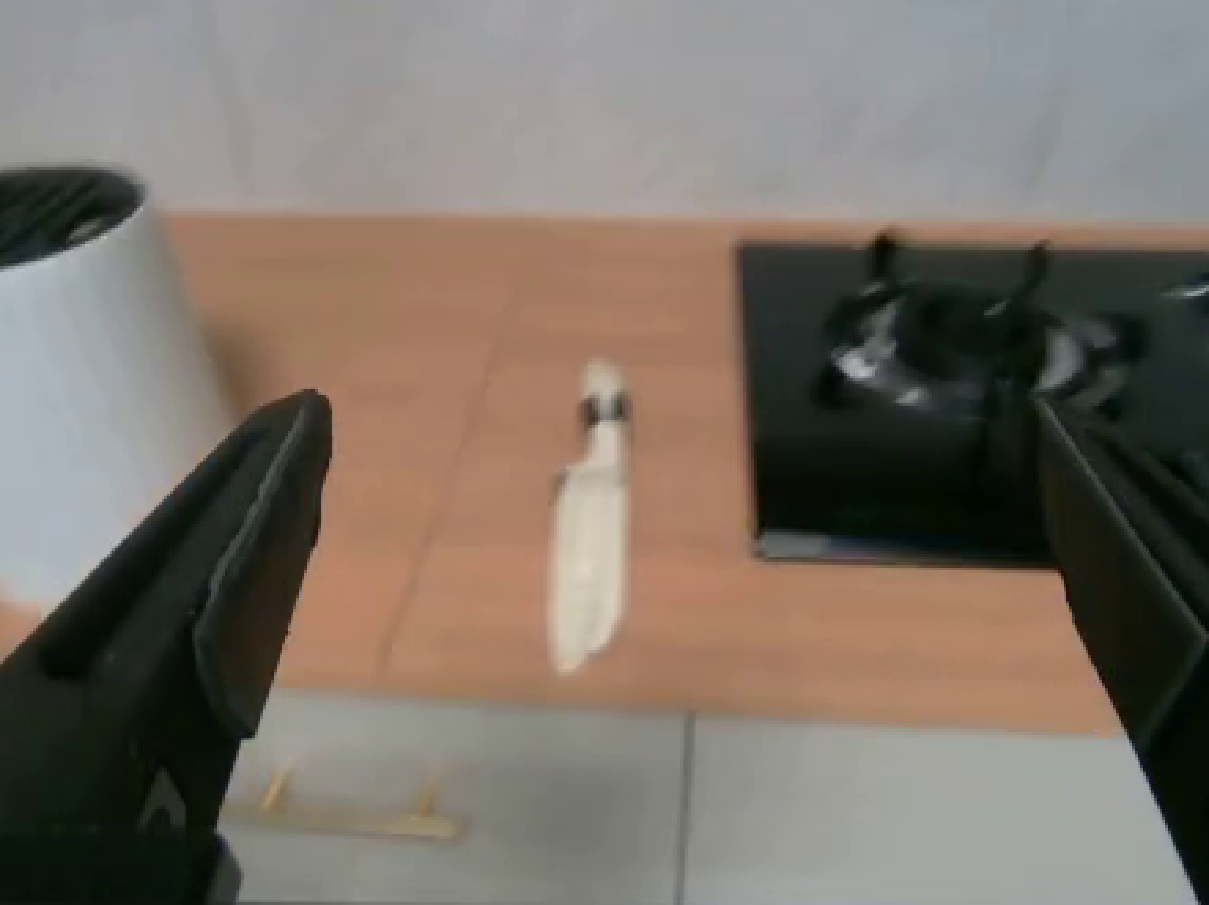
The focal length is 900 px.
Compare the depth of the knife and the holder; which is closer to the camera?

the holder

